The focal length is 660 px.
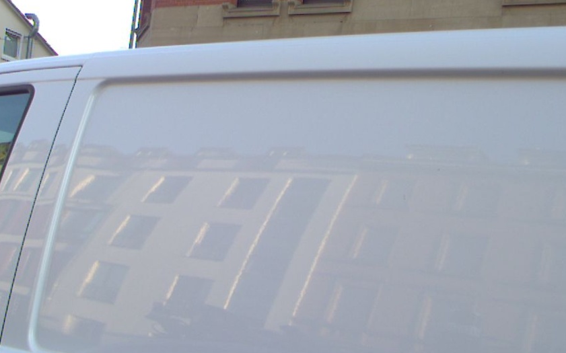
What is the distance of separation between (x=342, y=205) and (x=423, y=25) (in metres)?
0.31

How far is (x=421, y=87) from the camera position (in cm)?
120

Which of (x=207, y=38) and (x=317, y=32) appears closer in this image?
(x=317, y=32)

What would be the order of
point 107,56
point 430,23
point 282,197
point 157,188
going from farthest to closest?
point 107,56, point 157,188, point 282,197, point 430,23

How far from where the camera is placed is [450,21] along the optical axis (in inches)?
43.8

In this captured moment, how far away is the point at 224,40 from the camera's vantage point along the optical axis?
134 centimetres

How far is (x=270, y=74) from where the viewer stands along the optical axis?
130 centimetres

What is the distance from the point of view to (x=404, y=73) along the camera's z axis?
1.18 m

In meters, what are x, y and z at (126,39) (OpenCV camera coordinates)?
(-0.32, -0.27, 1.34)

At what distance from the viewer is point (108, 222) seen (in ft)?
4.75

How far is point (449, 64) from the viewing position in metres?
1.16

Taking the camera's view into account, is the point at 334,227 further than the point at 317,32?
No

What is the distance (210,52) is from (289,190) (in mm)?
380

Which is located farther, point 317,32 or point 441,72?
point 317,32

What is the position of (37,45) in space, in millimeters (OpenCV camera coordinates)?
(-521, -268, 1384)

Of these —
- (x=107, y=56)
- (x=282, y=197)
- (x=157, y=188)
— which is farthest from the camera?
(x=107, y=56)

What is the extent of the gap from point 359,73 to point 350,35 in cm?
8

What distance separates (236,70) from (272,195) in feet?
1.25

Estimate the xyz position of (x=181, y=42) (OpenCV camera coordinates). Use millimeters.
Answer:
(-208, -262, 1353)

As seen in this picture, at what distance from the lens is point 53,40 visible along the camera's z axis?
4.45ft

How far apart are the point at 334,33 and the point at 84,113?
61cm

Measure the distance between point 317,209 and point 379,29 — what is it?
0.32 m

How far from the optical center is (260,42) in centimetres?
133
